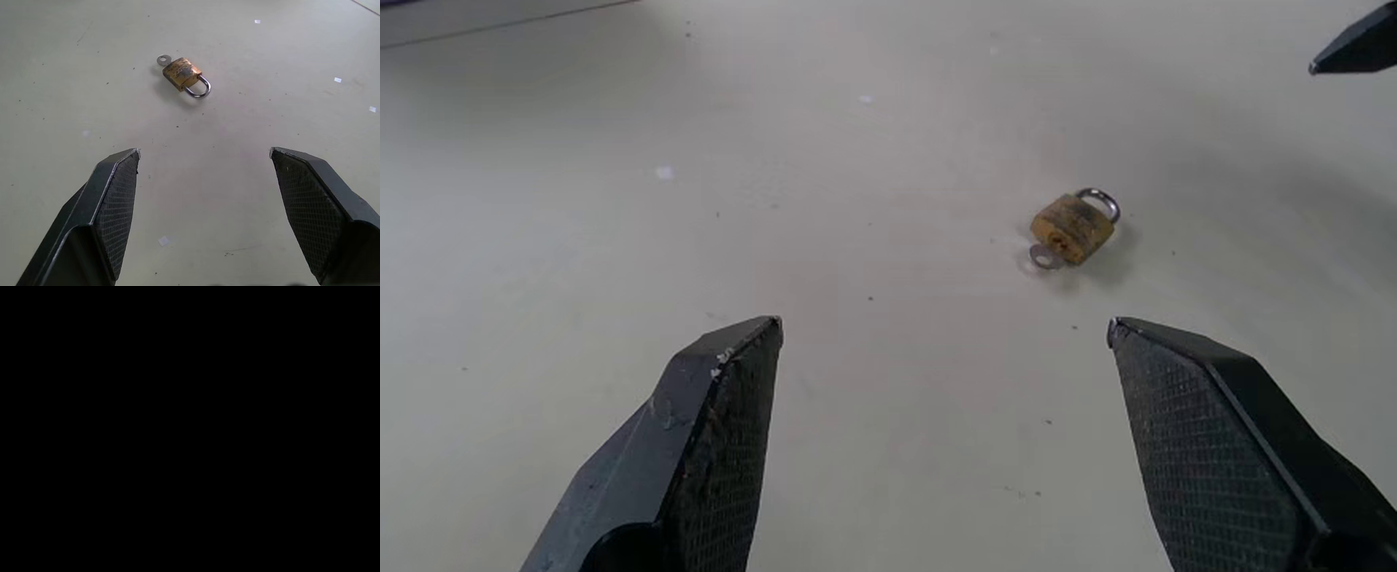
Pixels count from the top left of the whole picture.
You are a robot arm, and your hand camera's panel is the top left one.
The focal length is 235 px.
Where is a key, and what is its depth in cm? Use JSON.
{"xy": [162, 60], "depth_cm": 19.2}
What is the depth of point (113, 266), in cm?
6.6
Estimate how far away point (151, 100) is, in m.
0.173
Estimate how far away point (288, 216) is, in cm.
8.8
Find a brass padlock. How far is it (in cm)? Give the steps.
Pixel: (183, 72)
Opposite edges: (173, 85), (193, 65)
Span in the image = √((193 - 173)² + (85 - 65)²) = 28 px
Physical span ≈ 2.1 cm
Depth = focal length × physical span / span in the image = 235 × 2.1 / 28 = 17.6 cm
